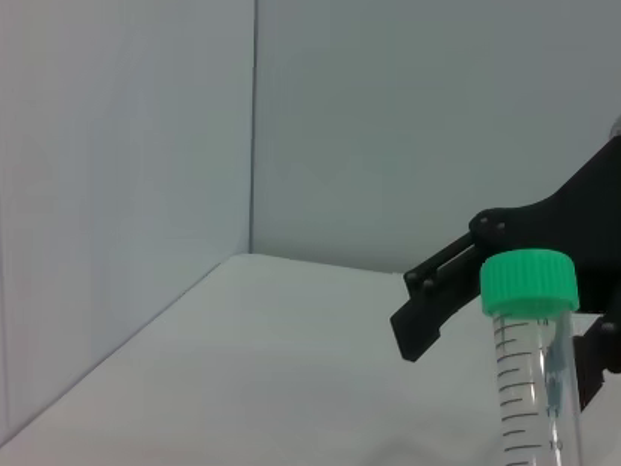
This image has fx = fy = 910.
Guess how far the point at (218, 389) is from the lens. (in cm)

64.1 cm.

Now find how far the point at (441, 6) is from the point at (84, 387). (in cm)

43.9 cm.

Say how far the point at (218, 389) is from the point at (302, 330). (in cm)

11.9 cm.

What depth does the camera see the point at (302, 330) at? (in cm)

74.1 cm.

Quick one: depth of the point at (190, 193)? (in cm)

76.8 cm.

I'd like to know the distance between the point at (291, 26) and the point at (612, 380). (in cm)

41.9 cm.

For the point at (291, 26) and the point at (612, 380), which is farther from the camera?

The point at (291, 26).

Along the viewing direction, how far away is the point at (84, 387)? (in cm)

63.3 cm.

